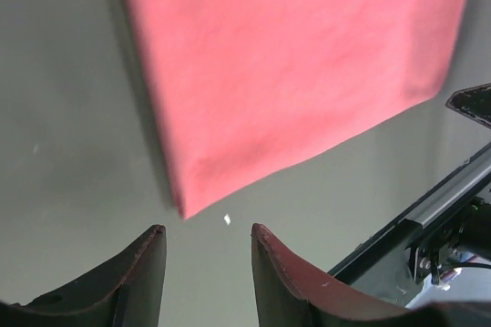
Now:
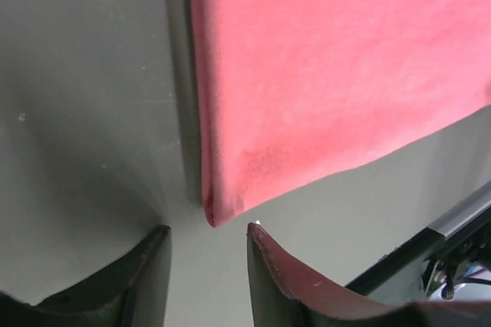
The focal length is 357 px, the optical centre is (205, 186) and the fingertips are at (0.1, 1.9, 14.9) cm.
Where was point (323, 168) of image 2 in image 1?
[266, 167]
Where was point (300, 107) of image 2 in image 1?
[237, 122]
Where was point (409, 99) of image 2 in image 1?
[331, 107]
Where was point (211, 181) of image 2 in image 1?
[178, 184]
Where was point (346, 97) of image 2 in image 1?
[275, 111]
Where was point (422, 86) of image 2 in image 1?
[340, 96]
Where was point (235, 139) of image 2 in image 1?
[189, 151]
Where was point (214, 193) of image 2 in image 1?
[180, 193]
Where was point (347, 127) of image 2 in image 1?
[280, 133]
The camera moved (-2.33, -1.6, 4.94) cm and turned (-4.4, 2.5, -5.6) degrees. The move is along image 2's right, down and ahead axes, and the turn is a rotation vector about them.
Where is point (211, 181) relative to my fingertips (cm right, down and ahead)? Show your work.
In image 1: (178, 184)
Lens distortion: small
With the camera's turn undone = (178, 184) rotated by (4.4, -2.5, 5.6) degrees = (164, 153)
Parallax in x = 164 - 211 = -47 px
Pixels from centre = 164 - 205 = -41 px
Depth = (focal length · move right - pixels from centre · move ahead) / parallax = (357 · (-2.33) - (-41) · 4.94) / (-47) = (-831.81 - (-202.54)) / (-47) = -629.27 / (-47) = 13.4 cm
Right of the camera = (x - centre x) · depth / focal length = (211 - 205) · 13.4 / 357 = 0.2 cm
Down from the camera = (y - centre y) · depth / focal length = (181 - 186) · 13.4 / 357 = -0.2 cm
From the fingertips = (right, down, depth) - fingertips = (0.2, -0.2, 13.4) - (0.1, 1.9, 14.9) = (0.1, -2.1, -1.5) cm
Between the fingers? no
